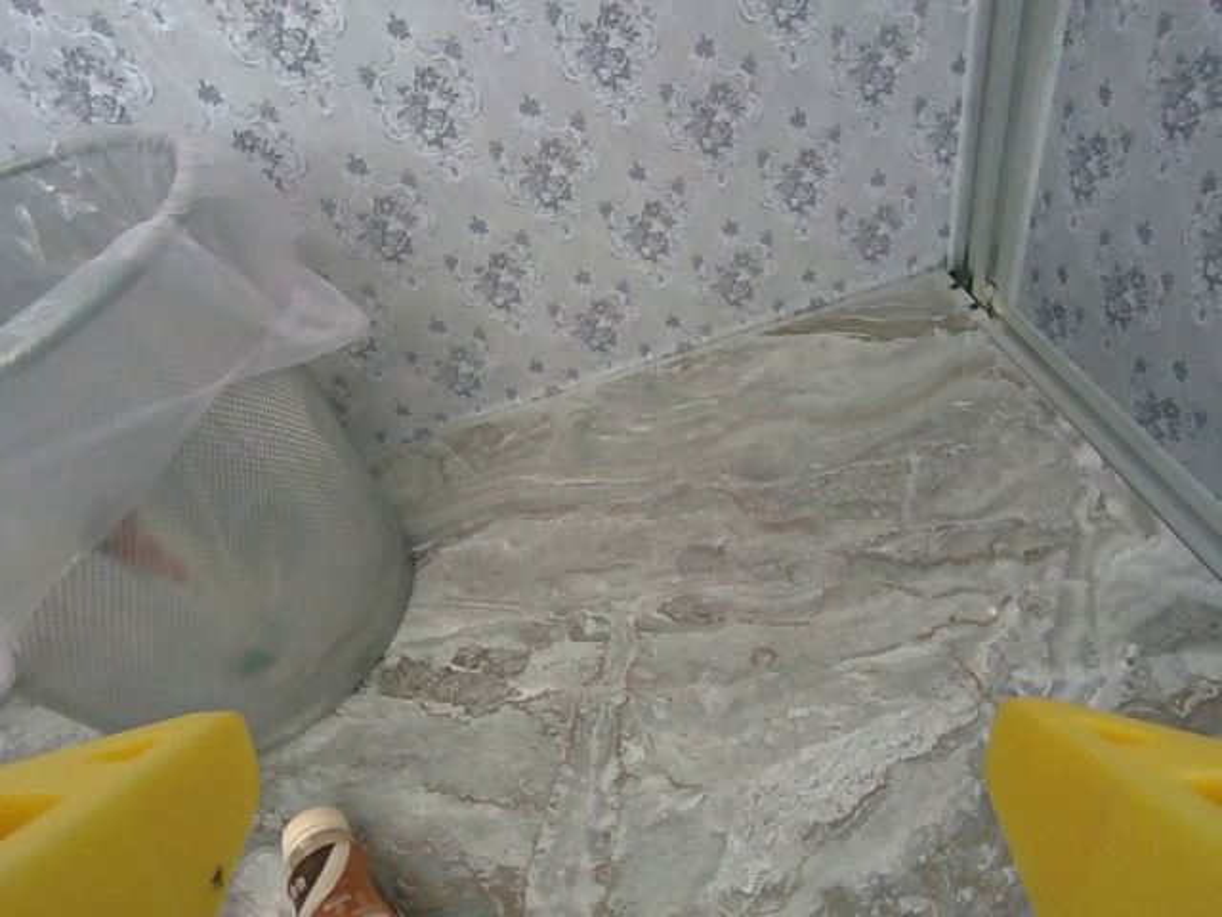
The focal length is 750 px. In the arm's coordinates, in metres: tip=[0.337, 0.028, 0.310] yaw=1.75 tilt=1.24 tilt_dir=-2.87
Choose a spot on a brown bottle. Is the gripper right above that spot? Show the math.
Brown bottle: at (329, 864)
Where the gripper would land: below the picture
Offset right in the picture ~ -0.210 m
Offset up in the picture ~ 0.075 m
Picture right, in the arm's axes = (cos(yaw), sin(yaw)) = (cos(1.75), sin(1.75)) = (-0.178, 0.984)
Picture up, in the arm's axes = (-sin(yaw), cos(yaw)) = (-0.984, -0.178)
Move = offset right * picture right + offset up * picture up = -0.210 * (-0.178, 0.984) + 0.075 * (-0.984, -0.178) = (-0.036, -0.220) m
Goal = tip + move = (0.337, 0.028) + (-0.036, -0.220) = (0.301, -0.192) m
Distance to move = sqrt((-0.036)**2 + (-0.220)**2) = 0.223 m
Lined up (within 0.02 m)? 0.223 >= 0.02, so no
